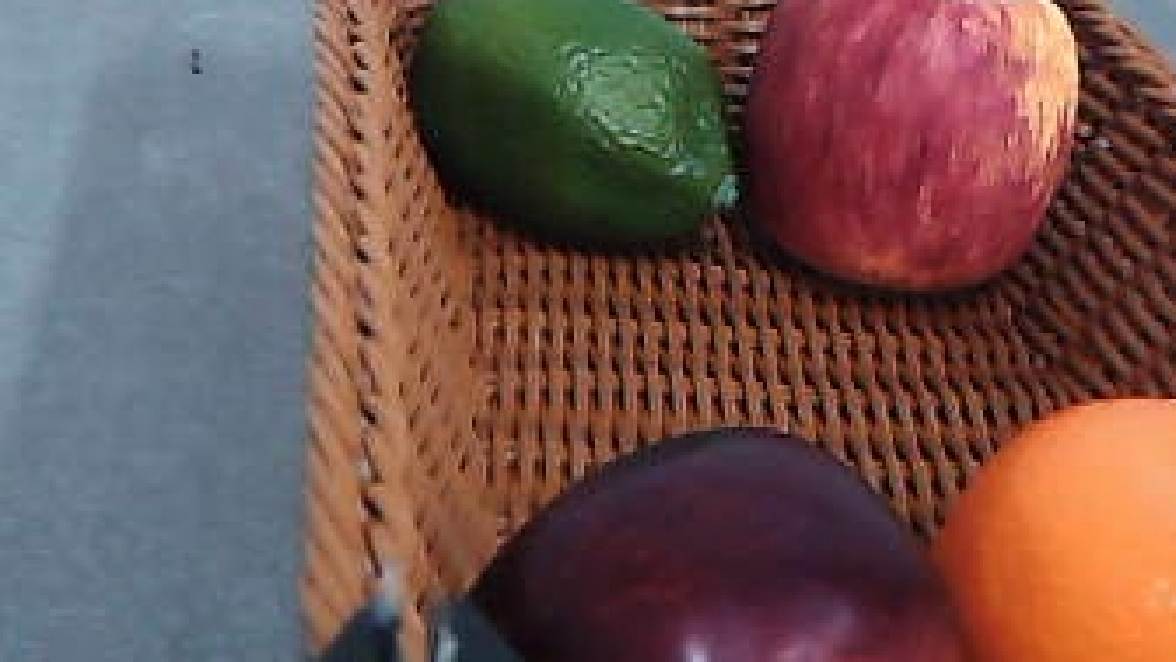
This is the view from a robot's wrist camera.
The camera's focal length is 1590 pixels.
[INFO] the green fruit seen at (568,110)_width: 5.7 cm
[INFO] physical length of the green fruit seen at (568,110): 8.0 cm
